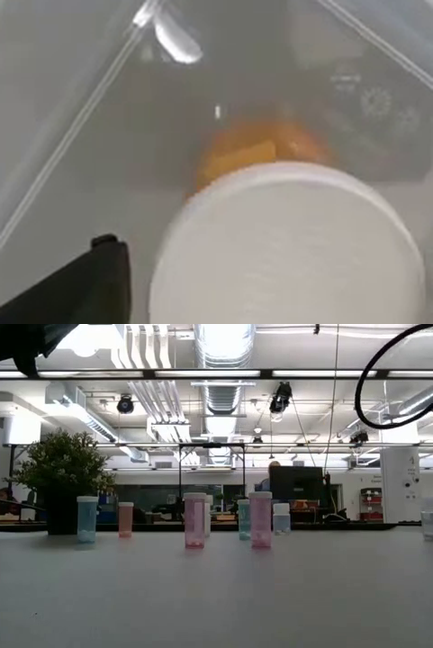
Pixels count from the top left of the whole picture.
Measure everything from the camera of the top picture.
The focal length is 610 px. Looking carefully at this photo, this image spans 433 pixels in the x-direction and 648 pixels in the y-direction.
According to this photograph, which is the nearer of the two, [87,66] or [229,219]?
[229,219]

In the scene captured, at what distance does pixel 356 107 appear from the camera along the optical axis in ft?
0.516

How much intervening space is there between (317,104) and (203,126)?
0.030 metres

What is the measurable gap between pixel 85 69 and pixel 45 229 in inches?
1.83

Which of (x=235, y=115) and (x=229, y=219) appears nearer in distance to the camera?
(x=229, y=219)

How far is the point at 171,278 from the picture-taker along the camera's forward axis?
0.095 metres

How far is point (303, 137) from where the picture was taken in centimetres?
16.0

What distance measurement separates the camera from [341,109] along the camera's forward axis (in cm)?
15.8

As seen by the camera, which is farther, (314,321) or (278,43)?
(278,43)

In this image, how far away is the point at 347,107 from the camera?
0.517 feet

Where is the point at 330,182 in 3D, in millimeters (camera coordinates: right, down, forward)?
(17, 3, 92)

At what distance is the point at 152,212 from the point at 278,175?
83mm

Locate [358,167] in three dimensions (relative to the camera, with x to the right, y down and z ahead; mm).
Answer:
(38, 1, 162)

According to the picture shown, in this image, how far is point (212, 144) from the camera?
0.162 m

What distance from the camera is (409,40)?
0.498 ft

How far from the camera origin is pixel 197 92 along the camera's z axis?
15.9 cm

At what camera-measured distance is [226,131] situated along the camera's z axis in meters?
0.161

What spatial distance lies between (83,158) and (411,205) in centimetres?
9.0

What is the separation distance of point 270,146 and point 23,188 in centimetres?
6.9

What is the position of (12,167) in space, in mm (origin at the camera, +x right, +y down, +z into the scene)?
(-55, 2, 167)

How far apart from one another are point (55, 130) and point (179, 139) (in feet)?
0.108
